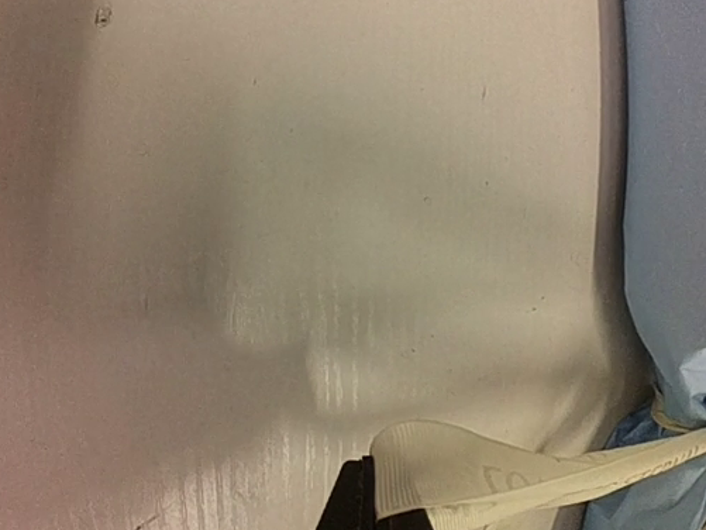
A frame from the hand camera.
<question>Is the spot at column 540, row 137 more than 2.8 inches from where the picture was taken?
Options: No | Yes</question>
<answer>Yes</answer>
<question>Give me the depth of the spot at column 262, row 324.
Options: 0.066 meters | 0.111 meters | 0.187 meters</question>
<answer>0.111 meters</answer>
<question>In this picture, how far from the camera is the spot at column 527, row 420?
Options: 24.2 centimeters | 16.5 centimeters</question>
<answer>16.5 centimeters</answer>
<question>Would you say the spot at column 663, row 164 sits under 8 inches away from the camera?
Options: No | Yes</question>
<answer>Yes</answer>
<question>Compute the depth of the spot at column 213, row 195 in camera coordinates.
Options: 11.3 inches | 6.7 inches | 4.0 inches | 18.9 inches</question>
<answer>4.0 inches</answer>
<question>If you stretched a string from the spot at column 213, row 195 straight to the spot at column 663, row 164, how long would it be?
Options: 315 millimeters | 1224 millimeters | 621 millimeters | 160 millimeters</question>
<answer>160 millimeters</answer>
